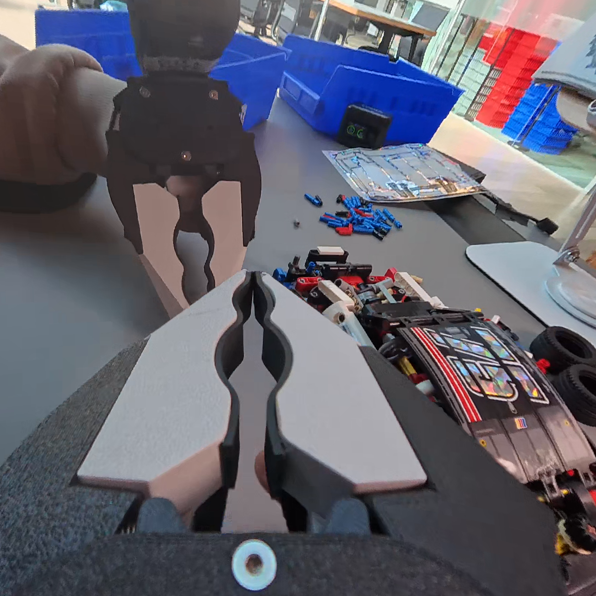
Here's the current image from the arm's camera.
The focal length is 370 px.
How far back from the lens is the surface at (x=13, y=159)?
267 millimeters
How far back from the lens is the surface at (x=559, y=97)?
429 millimeters
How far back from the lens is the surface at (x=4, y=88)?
242 millimeters
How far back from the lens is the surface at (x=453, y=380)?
188 millimeters
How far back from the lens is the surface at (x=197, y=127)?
217 millimeters
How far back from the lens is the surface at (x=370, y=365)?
91 millimeters
